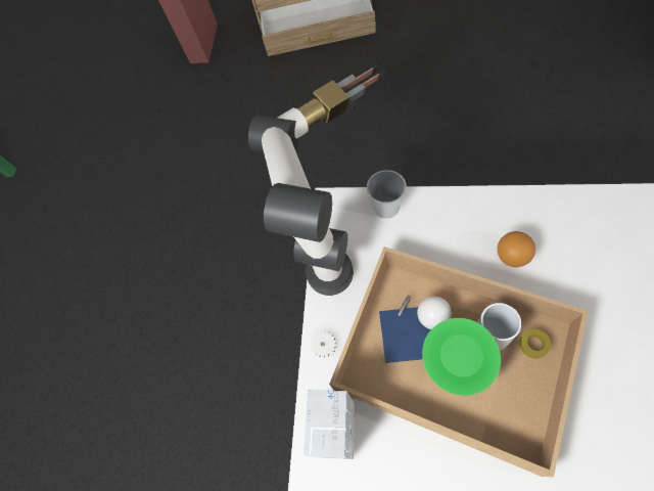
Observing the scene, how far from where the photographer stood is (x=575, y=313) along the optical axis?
2.885ft

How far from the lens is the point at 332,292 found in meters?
1.00

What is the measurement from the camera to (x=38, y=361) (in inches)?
73.19

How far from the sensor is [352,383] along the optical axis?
937mm

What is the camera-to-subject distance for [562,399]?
0.82 metres

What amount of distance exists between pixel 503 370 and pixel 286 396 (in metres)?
0.96

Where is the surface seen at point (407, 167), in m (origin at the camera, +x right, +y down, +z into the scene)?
(0.347, -0.338, 2.024)

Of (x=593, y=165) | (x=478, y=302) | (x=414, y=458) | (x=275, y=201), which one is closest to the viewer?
(x=275, y=201)

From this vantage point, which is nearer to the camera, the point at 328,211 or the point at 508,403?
the point at 328,211

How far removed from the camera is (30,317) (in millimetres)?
1949

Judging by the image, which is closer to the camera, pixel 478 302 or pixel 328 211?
pixel 328 211

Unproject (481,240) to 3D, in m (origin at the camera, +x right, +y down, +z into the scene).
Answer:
(0.342, -0.010, 1.034)

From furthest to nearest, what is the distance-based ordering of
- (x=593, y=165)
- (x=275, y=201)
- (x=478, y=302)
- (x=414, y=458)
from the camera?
(x=593, y=165)
(x=478, y=302)
(x=414, y=458)
(x=275, y=201)

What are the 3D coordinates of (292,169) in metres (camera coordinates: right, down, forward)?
(-0.059, -0.130, 0.800)

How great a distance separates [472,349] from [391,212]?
350mm

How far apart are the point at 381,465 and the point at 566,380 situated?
369 mm

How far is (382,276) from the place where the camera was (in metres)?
1.02

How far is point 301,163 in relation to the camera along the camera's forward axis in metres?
2.11

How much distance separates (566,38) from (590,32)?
0.11 metres

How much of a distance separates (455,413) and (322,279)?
371 millimetres

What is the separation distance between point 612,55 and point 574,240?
1615 mm

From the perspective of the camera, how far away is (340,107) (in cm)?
105.6

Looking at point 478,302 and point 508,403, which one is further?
point 478,302
